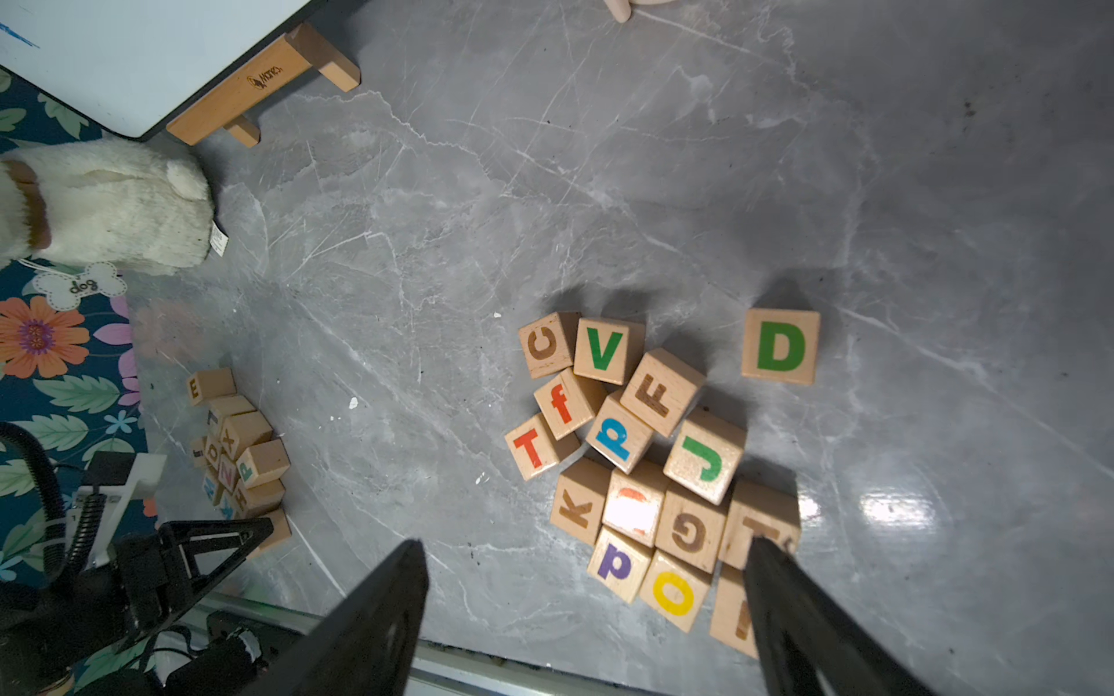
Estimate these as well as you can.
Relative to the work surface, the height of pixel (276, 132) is 0.0 centimetres.
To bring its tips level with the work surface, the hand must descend 14.3 centimetres.
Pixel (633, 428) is 2.9 centimetres above the work surface.
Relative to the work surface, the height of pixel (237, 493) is 3.0 centimetres.
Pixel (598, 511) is 3.0 centimetres above the work surface.
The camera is 22.6 centimetres above the work surface.
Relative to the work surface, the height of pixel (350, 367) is 0.0 centimetres.
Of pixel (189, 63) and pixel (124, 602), pixel (124, 602) is higher.
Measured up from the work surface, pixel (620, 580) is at 3.0 centimetres.
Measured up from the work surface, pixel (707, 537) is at 3.0 centimetres.
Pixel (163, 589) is 10.1 centimetres above the work surface.
